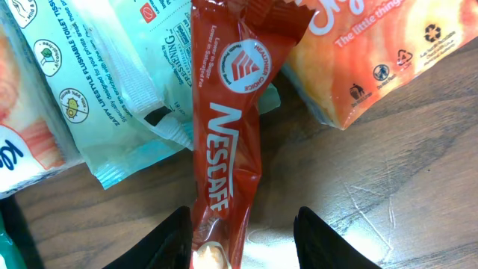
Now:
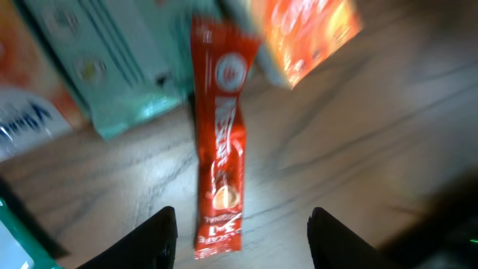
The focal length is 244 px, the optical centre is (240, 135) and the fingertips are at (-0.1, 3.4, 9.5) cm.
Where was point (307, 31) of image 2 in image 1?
[364, 27]
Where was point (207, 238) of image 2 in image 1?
out of view
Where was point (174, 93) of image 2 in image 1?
[174, 131]
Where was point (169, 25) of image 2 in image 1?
[162, 46]
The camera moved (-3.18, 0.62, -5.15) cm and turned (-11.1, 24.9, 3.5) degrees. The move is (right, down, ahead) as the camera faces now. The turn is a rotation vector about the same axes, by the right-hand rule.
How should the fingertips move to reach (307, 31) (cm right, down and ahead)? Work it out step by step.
Match in image 1: (364, 27)
Lens distortion: small
Corrected for the turn = (364, 27) rotated by (11.1, -24.9, -3.5) degrees = (247, -24)
Shift in x = 247 − 307 = -60 px
Pixels from centre = 247 − 240 = 7 px
Depth = (focal length × move right − pixels from centre × move ahead) / shift = (244 × (-3.18) − 7 × (-5.15)) / (-60) = (-775.92 − (-36.05)) / (-60) = -739.87 / (-60) = 12.3 cm
Right of the camera = (x − centre x) × depth / focal length = (307 − 240) × 12.3 / 244 = 3.4 cm
Down from the camera = (y − centre y) × depth / focal length = (31 − 135) × 12.3 / 244 = -5.2 cm
Offset = (right, down, depth) − fingertips = (3.4, -5.2, 12.3) − (-0.1, 3.4, 9.5) = (3.5, -8.6, 2.8) cm
If I closed now, would that point be between the fingertips? no
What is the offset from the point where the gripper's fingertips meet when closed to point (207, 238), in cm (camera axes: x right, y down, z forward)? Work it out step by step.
Match in image 1: out of view, so can't triangulate
Depth ≈ 16.4 cm
Right of the camera = (x − centre x) × depth / focal length = (207 − 240) × 16.4 / 244 = -2.2 cm
Down from the camera = (y − centre y) × depth / focal length = (238 − 135) × 16.4 / 244 = 6.9 cm
Offset = (right, down, depth) − fingertips = (-2.2, 6.9, 16.4) − (-0.1, 3.4, 9.5) = (-2.1, 3.5, 6.9) cm
If I closed now, would that point be between the fingertips? no
